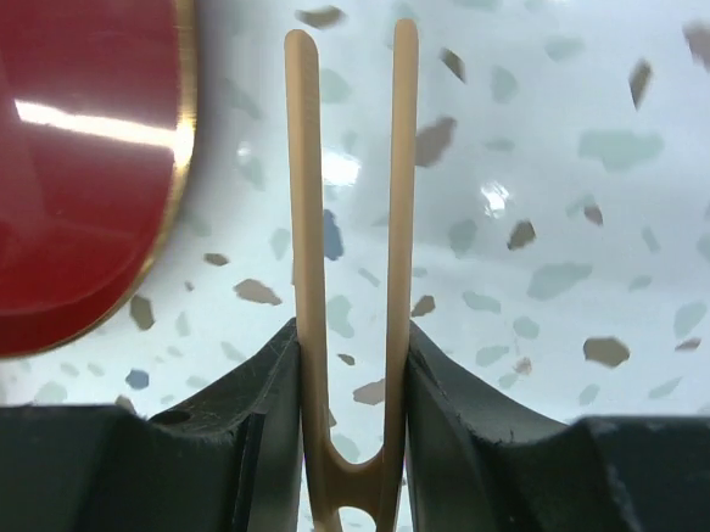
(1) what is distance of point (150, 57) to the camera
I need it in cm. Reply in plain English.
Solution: 16.5 cm, roughly.
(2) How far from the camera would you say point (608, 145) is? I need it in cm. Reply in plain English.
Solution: 15.6 cm, roughly.
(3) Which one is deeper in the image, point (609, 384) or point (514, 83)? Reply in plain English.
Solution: Farther: point (609, 384)
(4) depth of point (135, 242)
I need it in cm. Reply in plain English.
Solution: I'd estimate 20.3 cm.
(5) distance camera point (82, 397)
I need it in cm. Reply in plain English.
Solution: Looks like 26.4 cm.
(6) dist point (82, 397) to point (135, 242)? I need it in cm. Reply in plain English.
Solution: Just about 11.9 cm.
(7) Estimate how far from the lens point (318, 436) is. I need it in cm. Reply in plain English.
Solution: The camera is 12.1 cm from point (318, 436).
